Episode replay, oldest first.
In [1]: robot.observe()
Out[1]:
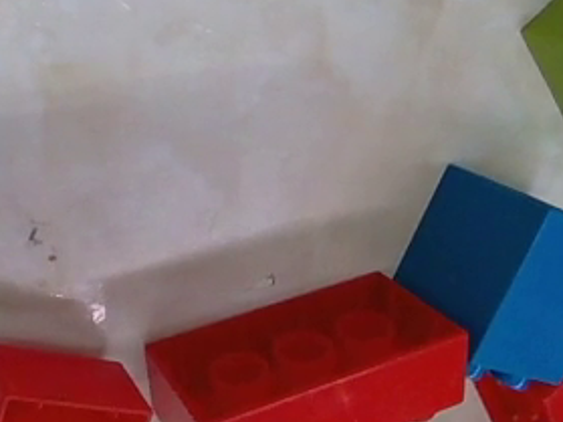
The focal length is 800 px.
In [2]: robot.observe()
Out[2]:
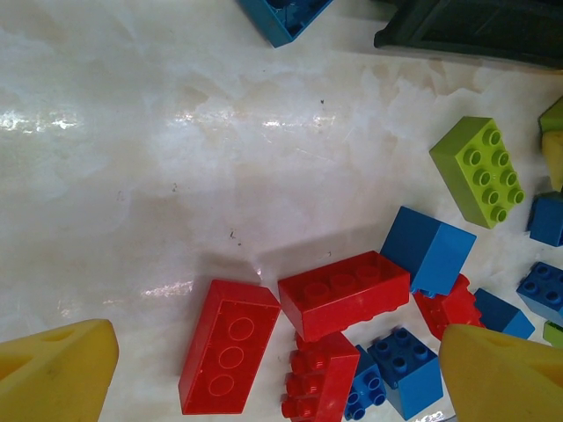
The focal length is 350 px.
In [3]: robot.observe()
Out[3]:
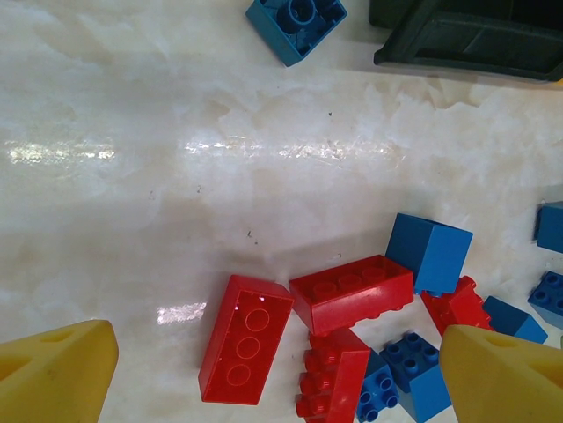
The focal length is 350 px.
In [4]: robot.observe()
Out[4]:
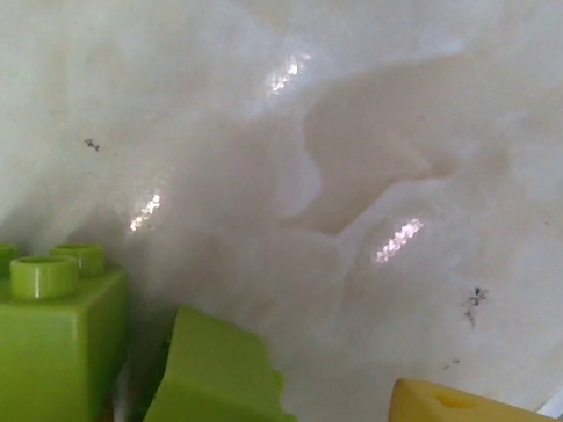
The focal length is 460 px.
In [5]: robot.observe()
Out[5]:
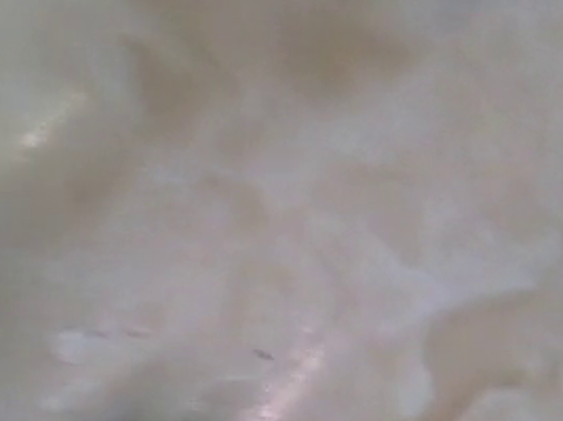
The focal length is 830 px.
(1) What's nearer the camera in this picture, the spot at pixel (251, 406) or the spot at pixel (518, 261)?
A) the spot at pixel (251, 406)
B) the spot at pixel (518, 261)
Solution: A)
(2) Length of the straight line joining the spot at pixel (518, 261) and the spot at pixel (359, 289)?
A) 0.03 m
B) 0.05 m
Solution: B)
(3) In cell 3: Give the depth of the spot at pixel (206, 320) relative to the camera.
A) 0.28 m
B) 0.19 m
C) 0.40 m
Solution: B)
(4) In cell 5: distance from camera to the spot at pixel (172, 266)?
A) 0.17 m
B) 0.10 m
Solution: A)
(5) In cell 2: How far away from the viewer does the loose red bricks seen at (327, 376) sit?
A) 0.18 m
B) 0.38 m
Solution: A)
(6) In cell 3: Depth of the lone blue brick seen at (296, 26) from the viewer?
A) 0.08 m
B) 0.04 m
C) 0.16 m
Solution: C)
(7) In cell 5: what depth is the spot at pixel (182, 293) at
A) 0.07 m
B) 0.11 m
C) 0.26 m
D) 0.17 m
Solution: D)
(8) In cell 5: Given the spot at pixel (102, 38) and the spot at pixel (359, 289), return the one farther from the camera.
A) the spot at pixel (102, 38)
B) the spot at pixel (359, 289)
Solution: B)
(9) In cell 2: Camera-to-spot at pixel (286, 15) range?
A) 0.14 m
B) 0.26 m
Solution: A)
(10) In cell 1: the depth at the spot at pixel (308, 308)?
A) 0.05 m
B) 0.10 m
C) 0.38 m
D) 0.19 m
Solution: D)
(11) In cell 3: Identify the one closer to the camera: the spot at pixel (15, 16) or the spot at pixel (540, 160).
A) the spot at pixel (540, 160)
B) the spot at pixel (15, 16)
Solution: B)
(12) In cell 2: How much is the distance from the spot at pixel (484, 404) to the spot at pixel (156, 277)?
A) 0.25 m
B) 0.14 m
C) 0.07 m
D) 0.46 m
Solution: B)
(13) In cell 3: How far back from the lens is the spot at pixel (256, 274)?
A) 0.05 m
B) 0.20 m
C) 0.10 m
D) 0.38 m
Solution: B)
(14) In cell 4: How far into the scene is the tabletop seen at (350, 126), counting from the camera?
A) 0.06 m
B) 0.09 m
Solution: B)
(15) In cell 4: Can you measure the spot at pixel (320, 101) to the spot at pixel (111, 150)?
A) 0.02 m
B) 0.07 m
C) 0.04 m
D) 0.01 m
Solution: C)
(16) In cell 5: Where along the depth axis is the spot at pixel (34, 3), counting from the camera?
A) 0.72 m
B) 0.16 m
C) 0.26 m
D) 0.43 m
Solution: B)
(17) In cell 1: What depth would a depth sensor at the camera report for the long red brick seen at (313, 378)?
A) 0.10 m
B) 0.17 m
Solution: B)
